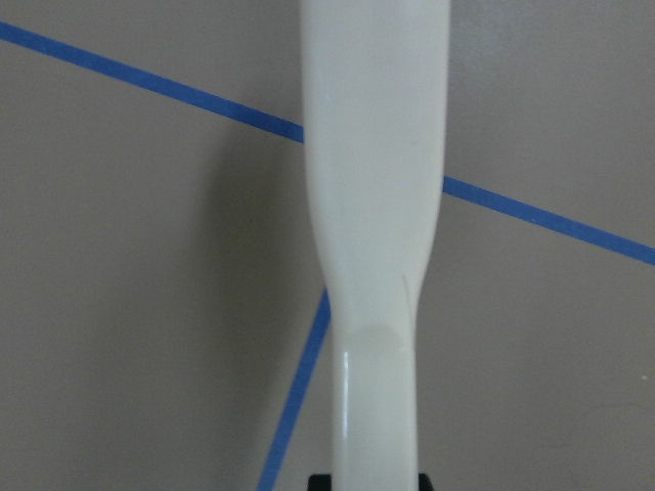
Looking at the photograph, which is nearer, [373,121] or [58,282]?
[373,121]

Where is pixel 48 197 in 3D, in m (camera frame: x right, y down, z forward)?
(-0.171, -0.028, 0.289)

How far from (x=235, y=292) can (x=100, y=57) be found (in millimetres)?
164

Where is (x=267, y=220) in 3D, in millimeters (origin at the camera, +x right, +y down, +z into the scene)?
(-38, -15, 293)

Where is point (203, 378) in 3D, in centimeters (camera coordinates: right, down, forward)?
(-7.9, 8.5, 29.7)

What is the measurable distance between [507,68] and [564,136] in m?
0.055

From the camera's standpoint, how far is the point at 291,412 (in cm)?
29.9

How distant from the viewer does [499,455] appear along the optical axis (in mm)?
303

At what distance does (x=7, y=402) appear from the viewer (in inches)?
11.56

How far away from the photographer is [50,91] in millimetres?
286

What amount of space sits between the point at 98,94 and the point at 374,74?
204mm

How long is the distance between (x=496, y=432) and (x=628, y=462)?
0.294 feet

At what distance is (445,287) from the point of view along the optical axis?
0.298m

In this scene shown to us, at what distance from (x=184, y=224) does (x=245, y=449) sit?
0.482 feet

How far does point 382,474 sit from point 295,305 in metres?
0.159

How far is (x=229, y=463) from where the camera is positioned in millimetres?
299

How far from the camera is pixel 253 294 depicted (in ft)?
0.969

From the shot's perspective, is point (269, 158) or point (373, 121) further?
point (269, 158)

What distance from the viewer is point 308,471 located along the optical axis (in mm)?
301

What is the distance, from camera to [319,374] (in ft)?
0.978

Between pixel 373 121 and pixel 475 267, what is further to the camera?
pixel 475 267
